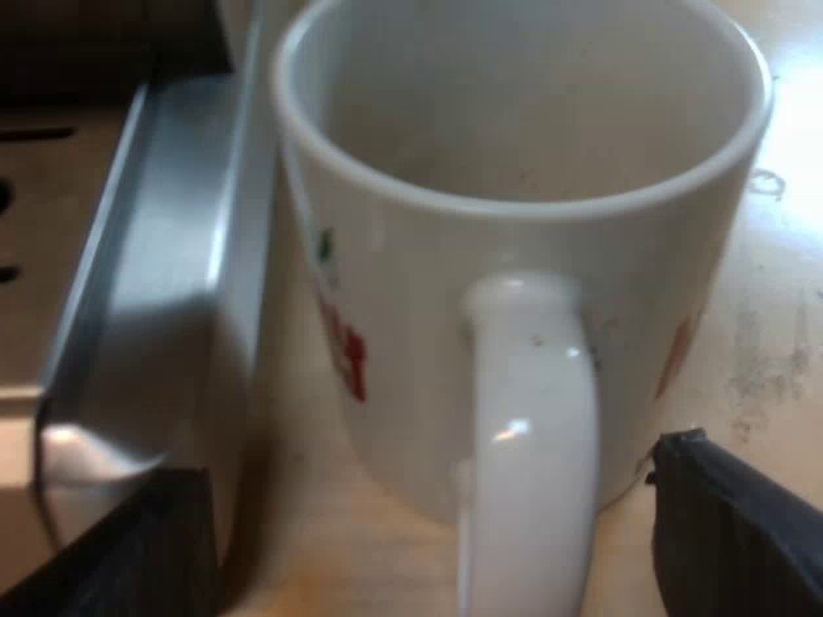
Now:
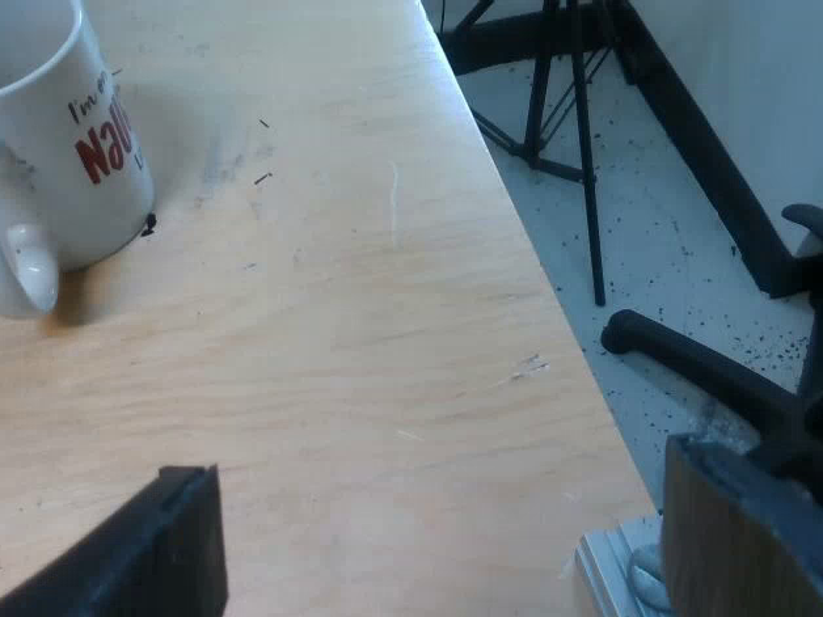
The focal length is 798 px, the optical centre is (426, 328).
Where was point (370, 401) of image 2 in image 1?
out of view
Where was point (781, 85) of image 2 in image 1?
out of view
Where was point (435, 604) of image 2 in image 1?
out of view
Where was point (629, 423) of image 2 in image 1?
out of view
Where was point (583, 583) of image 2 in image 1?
out of view
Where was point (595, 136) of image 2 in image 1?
out of view
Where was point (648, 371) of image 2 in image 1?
out of view
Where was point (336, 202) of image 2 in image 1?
out of view
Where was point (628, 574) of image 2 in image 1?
out of view
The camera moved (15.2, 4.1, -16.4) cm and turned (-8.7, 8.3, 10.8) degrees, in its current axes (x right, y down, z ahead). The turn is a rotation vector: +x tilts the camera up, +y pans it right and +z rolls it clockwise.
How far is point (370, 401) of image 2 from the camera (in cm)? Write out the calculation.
Match in image 1: out of view, so can't triangulate
Depth ≈ 31.8 cm
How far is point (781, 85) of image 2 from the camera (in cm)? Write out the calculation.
Match in image 1: out of view, so can't triangulate
Depth ≈ 113.1 cm
